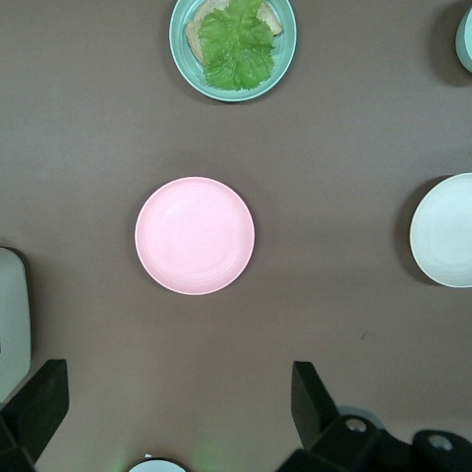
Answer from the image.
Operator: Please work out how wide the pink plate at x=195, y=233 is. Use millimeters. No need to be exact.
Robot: 196 mm, roughly.
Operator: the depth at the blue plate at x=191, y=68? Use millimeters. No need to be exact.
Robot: About 603 mm from the camera.
